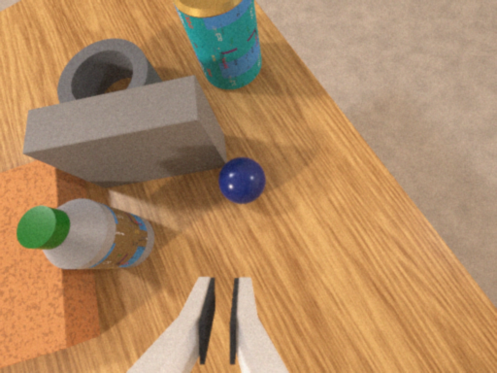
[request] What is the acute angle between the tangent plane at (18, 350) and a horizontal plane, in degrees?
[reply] About 0°
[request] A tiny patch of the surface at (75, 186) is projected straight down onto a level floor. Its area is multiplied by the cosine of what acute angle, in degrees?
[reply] About 90°
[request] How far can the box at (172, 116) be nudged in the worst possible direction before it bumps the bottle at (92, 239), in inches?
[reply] About 1.5 inches
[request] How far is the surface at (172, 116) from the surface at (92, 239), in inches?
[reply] About 4.5 inches
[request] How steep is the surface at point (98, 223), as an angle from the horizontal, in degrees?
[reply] About 56°
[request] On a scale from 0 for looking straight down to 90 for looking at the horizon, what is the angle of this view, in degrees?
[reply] About 18°
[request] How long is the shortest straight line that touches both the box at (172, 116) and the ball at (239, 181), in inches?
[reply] About 0.3 inches
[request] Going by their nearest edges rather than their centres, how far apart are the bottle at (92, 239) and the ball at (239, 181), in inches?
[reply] About 3.5 inches
